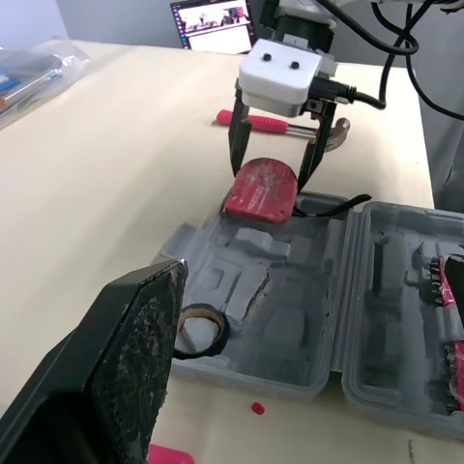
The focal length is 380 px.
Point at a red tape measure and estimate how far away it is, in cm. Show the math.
Pixel: (262, 190)
Edge pixels: (234, 182), (296, 196)
Apparent size = √((296 - 234)² + (196 - 182)²) = 64 px
True size ≈ 5.5 cm
Distance from the camera = focal length × true size / apparent size = 380 × 5.5 / 64 = 32.7 cm
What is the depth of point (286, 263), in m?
0.303
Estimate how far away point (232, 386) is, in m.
0.228
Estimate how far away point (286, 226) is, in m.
0.336
